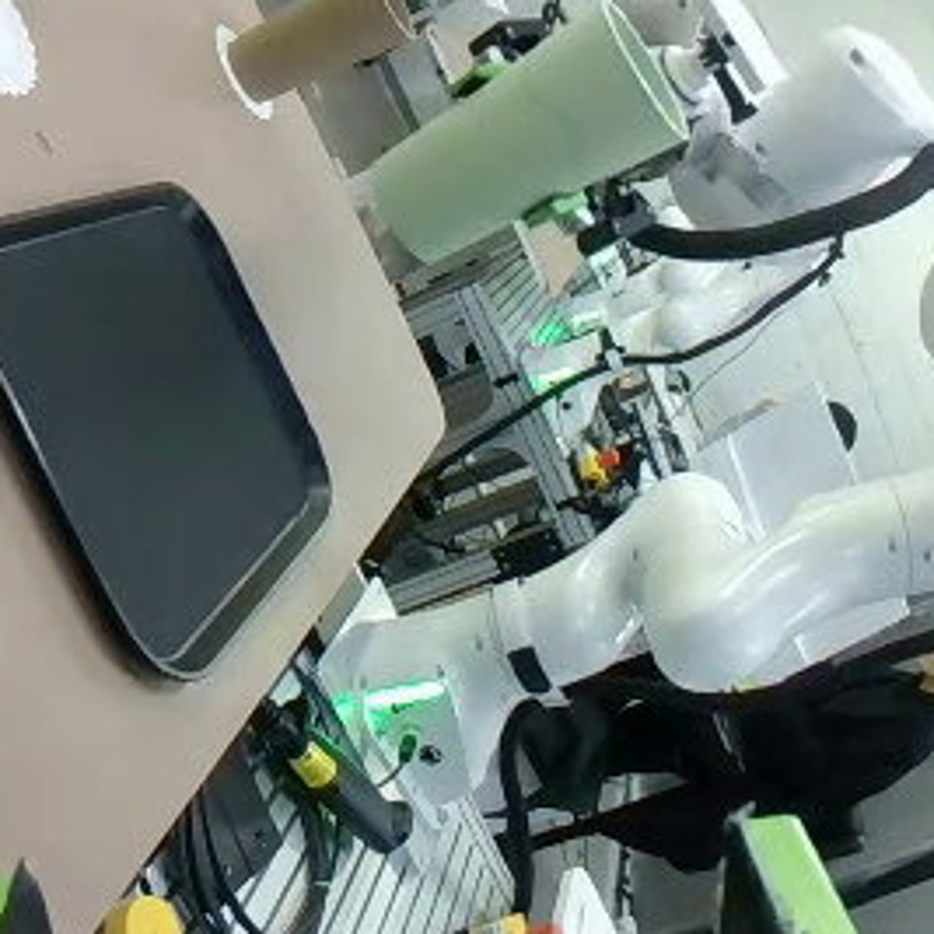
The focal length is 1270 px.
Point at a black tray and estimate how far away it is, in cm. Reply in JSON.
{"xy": [131, 365], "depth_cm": 73.6}
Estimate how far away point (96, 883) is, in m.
0.526
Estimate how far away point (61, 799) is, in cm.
52.9
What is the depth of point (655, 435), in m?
3.081
